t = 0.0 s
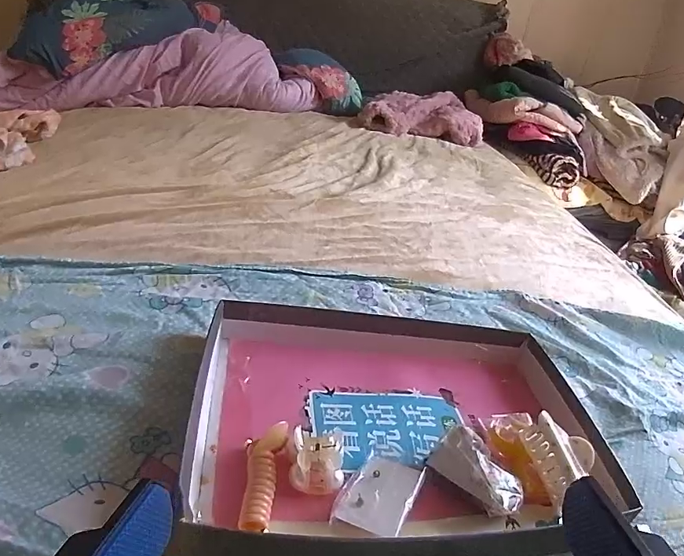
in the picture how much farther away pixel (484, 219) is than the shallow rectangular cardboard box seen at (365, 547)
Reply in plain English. About 0.681 meters.
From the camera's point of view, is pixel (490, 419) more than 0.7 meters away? no
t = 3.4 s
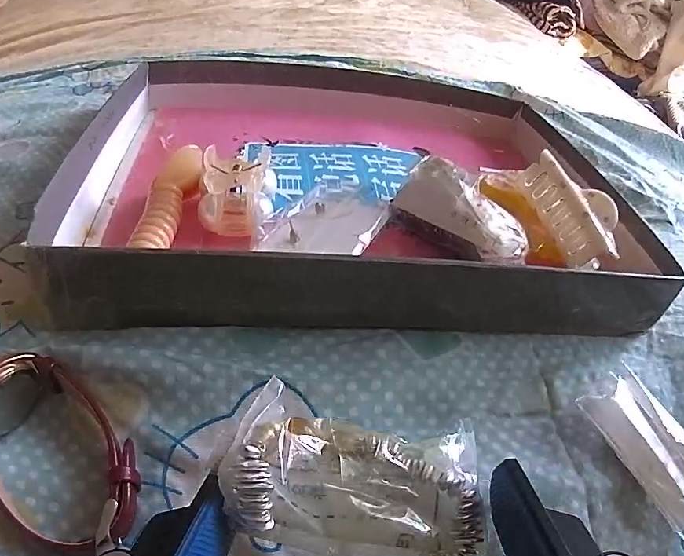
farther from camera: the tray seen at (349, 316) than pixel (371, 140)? no
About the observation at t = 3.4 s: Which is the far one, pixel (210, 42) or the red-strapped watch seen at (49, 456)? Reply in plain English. Farther: pixel (210, 42)
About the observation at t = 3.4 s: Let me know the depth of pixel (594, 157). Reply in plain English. Approximately 0.403 meters.
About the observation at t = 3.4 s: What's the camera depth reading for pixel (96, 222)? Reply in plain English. Roughly 0.218 meters from the viewpoint.
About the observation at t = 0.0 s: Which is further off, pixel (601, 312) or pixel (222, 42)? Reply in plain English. pixel (222, 42)
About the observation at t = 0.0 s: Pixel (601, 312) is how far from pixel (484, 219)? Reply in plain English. 0.347 meters or so.
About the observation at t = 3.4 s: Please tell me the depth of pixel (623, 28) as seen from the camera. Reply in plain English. About 1.370 meters from the camera.
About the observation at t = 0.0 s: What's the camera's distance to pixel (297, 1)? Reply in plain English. Pixel (297, 1) sits about 1.821 meters away.
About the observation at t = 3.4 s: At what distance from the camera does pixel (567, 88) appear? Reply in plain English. Somewhere near 0.634 meters.
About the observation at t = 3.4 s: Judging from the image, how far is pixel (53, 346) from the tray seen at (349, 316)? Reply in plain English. Estimated: 0.116 meters.
